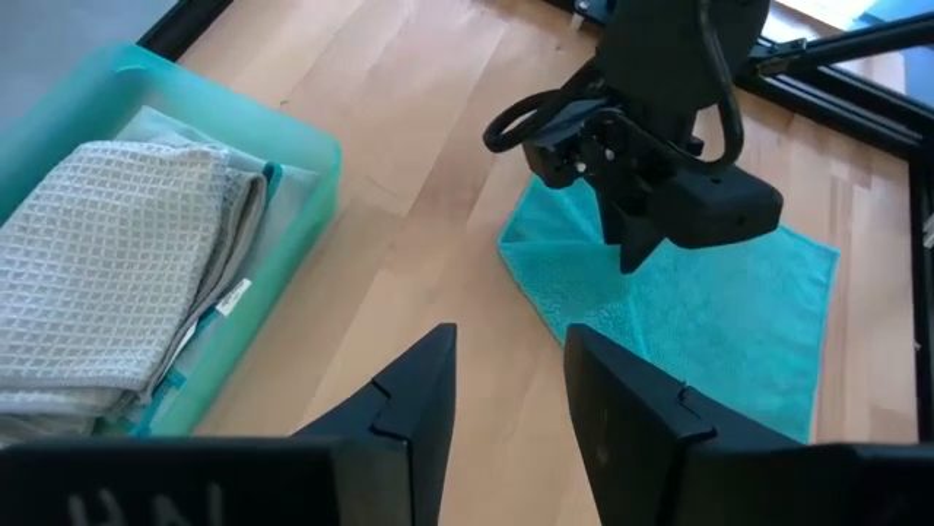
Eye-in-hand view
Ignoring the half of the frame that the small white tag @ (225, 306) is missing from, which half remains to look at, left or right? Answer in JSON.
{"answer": "left"}
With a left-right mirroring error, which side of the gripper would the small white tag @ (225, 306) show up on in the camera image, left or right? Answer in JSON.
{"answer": "right"}
